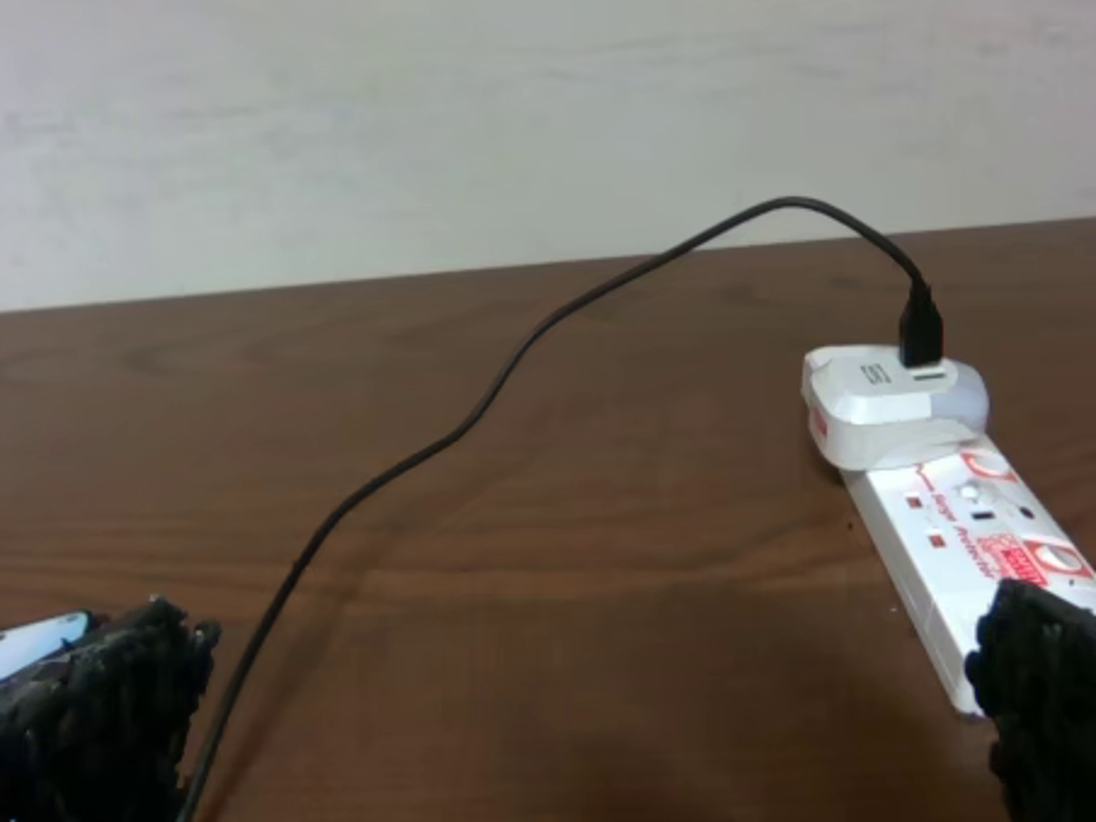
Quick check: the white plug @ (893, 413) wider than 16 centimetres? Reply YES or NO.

NO

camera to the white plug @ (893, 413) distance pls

roughly 12.5 inches

